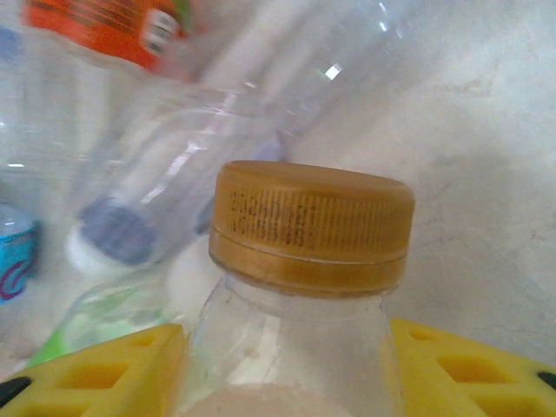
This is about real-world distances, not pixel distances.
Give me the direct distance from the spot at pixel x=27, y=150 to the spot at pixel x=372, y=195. Somewhere around 0.257m.
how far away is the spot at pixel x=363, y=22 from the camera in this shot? Approximately 0.127m.
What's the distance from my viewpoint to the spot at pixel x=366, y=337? It's roughly 0.068m from the lens.
